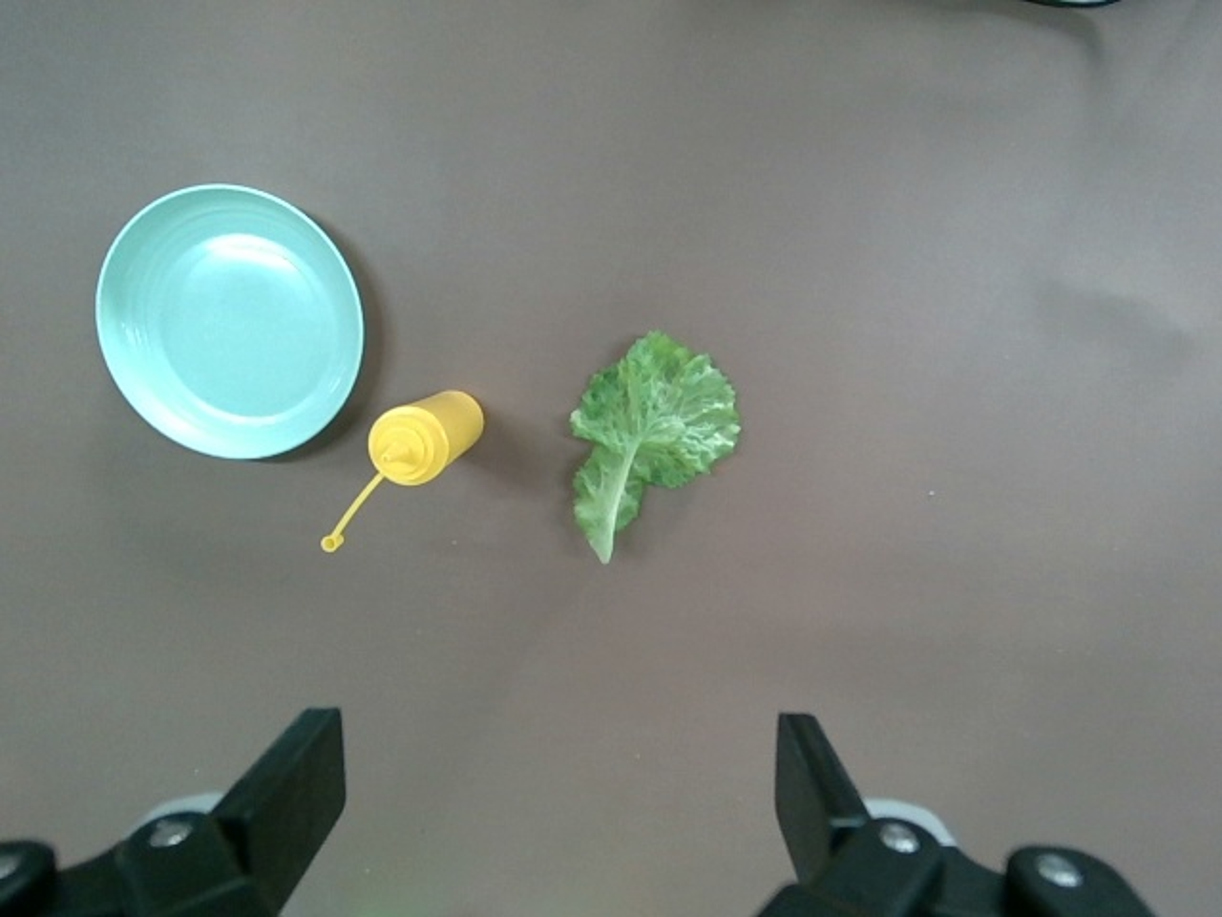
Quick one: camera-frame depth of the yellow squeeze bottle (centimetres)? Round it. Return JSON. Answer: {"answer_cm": 43}
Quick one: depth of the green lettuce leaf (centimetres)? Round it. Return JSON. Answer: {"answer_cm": 56}
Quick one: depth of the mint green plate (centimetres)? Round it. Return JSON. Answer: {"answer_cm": 56}
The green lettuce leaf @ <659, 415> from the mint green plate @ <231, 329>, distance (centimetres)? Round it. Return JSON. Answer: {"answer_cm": 33}
